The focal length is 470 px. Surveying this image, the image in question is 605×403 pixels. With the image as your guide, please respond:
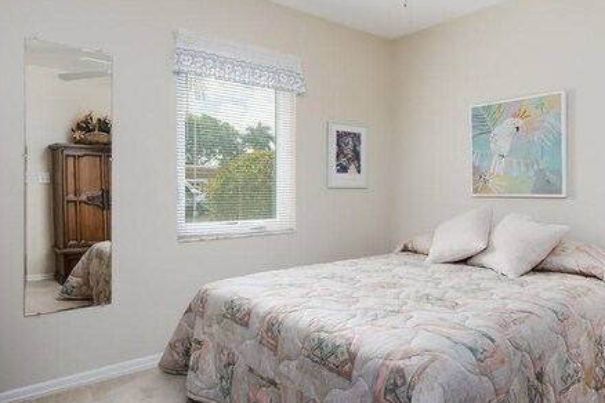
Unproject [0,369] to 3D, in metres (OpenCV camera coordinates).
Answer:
(-1.60, 0.90, 2.65)

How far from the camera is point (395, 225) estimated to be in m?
4.42

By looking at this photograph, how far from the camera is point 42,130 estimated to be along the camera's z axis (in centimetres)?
276

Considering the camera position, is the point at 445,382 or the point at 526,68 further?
the point at 526,68

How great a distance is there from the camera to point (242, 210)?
3.62 metres

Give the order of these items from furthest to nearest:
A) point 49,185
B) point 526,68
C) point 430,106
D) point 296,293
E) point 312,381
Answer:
point 430,106 > point 526,68 > point 49,185 > point 296,293 > point 312,381

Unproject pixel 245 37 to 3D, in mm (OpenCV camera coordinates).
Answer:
(-408, -1194, 3543)

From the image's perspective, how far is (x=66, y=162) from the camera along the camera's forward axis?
2828 millimetres

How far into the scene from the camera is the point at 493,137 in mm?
3556

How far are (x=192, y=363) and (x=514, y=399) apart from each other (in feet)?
5.34

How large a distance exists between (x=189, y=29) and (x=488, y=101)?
2264 mm

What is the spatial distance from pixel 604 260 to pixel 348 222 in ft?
6.67

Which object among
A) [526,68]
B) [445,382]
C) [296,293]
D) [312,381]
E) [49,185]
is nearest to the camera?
[445,382]

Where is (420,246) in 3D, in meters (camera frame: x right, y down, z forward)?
(0.91, 0.35, 3.56)

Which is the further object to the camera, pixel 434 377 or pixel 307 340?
pixel 307 340

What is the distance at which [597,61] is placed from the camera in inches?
119

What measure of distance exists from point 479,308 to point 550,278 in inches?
35.5

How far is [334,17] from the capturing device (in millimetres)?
3949

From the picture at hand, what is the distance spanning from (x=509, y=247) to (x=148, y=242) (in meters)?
2.28

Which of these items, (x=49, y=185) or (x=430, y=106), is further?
(x=430, y=106)

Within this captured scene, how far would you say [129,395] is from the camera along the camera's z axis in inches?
106

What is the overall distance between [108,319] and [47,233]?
635mm

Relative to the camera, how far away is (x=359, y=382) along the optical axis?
158cm
